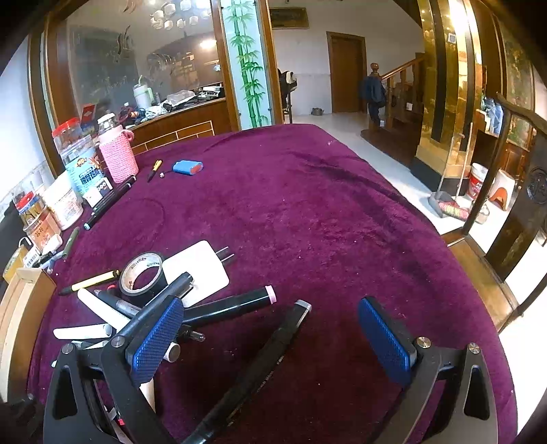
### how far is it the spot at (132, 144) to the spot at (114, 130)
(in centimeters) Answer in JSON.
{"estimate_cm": 79.9}

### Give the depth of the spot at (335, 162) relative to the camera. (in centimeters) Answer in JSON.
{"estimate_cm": 33.6}

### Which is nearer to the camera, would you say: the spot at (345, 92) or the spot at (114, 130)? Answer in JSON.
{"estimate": "spot at (114, 130)"}

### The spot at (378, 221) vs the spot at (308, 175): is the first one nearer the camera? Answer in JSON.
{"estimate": true}

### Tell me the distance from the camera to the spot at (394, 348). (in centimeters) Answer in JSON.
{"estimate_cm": 6.4}

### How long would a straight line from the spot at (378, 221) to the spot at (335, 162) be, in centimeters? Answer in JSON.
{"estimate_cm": 16.1}

